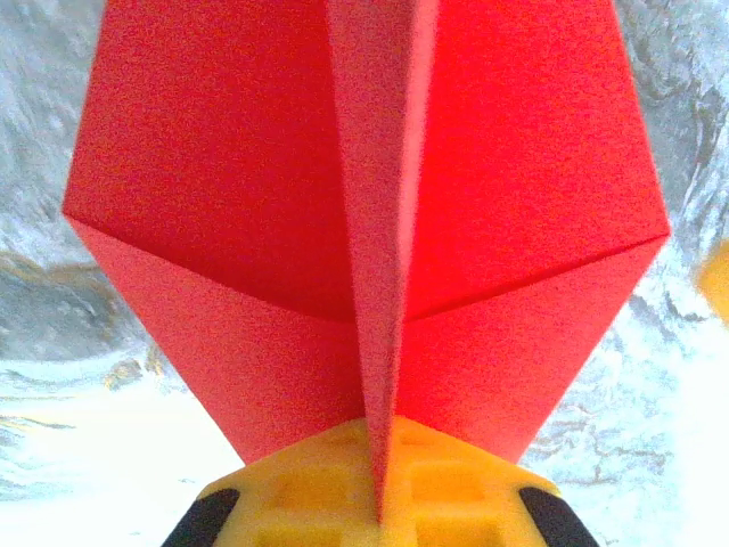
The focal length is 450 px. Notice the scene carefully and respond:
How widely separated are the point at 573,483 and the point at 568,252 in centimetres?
18.2

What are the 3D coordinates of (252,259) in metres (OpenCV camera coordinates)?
(-0.018, -0.002, 0.069)

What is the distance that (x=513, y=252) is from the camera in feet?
0.222

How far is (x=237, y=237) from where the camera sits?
69mm

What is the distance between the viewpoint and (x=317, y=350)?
7.3cm

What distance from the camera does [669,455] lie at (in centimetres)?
23.6

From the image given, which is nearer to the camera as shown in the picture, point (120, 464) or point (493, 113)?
point (493, 113)

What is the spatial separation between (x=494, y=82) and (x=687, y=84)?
0.527 ft

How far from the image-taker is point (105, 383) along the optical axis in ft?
0.362

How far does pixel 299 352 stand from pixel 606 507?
0.732 feet

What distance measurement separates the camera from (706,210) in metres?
0.198

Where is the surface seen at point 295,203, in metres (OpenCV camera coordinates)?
(-0.011, -0.011, 0.067)

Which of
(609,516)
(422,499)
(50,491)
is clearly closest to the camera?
(422,499)

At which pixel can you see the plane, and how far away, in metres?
[228, 228], 0.068 metres

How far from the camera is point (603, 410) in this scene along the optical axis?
7.91 inches

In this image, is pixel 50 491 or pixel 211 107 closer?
pixel 211 107

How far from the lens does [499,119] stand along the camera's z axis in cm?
6.4
